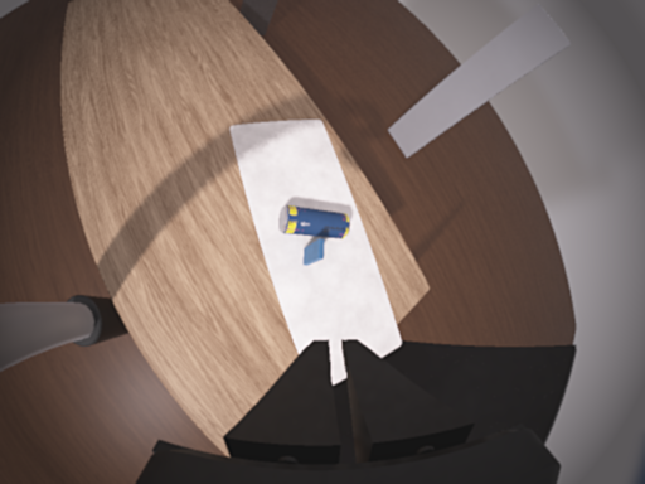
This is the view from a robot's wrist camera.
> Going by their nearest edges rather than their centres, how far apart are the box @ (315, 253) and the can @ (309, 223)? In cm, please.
2 cm
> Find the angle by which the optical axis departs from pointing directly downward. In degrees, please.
28°
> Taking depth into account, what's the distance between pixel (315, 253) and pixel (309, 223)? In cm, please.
6 cm
